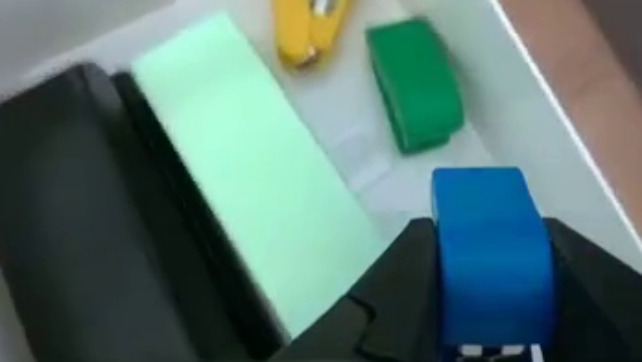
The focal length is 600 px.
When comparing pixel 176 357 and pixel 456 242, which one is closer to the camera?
pixel 456 242

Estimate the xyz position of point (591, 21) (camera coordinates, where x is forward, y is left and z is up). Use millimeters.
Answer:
(182, -89, 53)

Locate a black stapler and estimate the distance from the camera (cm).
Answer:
[65,213], 13.1 cm

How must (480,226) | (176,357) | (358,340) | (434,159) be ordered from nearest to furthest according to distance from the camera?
(358,340)
(480,226)
(176,357)
(434,159)

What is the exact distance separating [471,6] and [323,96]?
5.8 centimetres

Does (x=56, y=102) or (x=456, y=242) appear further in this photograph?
(x=56, y=102)

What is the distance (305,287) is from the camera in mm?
124

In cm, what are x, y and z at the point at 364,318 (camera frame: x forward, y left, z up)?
(7.0, -0.5, -1.6)

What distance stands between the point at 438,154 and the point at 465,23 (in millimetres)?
46

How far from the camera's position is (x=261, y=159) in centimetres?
13.3

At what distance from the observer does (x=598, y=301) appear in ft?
0.227

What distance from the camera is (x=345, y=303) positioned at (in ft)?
0.246

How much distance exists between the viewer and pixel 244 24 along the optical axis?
0.585 feet

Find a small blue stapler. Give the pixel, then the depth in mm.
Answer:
(489, 241), 84 mm

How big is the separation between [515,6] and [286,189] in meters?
0.106

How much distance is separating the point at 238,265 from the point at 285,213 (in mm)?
16

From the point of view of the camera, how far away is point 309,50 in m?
0.168

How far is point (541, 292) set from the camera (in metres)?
0.085

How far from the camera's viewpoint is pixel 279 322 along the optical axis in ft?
0.418
